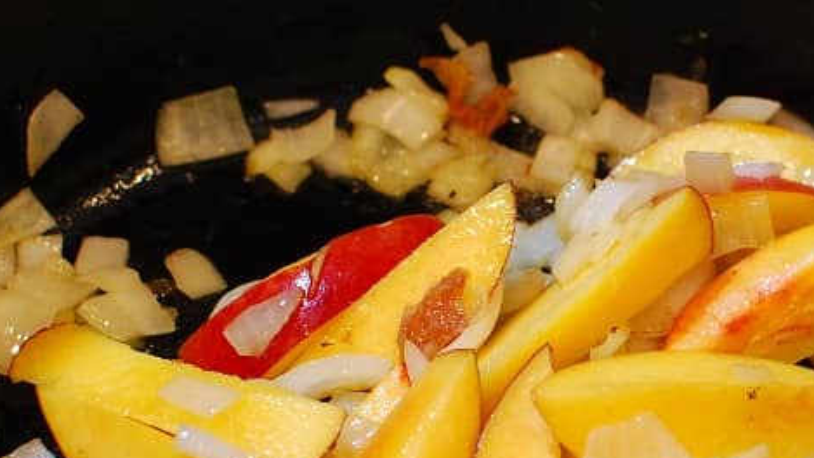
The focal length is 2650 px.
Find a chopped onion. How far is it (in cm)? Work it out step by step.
Location: (335, 373)
Edges: (275, 382), (393, 366)
Size in the image = sqrt((393 - 275)^2 + (382 - 366)^2) = 119 px
True size ≈ 2.4 cm
Distance from the camera = focal length * true size / size in the image = 2650 * 2.4 / 119 = 53.4 cm
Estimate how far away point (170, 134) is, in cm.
60.3
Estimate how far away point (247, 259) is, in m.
0.58
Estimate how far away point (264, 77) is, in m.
0.61
